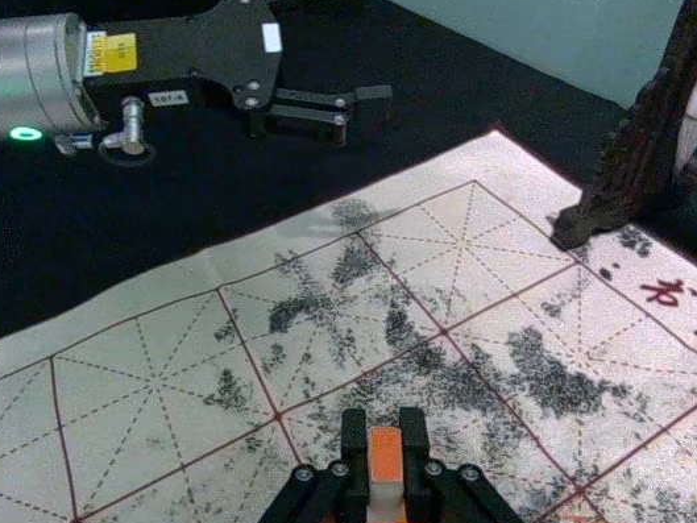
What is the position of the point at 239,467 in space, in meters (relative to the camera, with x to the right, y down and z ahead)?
(-0.051, 0.096, 0.242)

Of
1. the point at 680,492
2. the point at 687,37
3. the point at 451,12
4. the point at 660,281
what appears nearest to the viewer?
the point at 680,492

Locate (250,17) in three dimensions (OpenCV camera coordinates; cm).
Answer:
(-5.0, -12.5, 26.5)

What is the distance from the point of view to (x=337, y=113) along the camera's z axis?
0.24 m

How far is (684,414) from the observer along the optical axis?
0.23 meters

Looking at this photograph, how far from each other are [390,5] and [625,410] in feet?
1.85

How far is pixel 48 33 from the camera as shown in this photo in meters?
0.24

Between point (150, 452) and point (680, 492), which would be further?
point (150, 452)

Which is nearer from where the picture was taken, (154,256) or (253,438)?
(253,438)

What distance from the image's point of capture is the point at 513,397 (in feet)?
0.82

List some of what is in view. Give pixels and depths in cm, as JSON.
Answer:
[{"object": "block", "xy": [386, 457], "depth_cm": 15.0}]

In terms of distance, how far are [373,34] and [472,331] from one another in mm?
420

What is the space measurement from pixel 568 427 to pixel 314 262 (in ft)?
0.57

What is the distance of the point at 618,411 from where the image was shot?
0.787 feet

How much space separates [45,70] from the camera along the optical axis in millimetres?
238

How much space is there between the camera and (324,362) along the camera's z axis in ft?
0.91

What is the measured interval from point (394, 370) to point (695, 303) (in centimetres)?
16.8

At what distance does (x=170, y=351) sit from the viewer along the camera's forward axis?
291mm
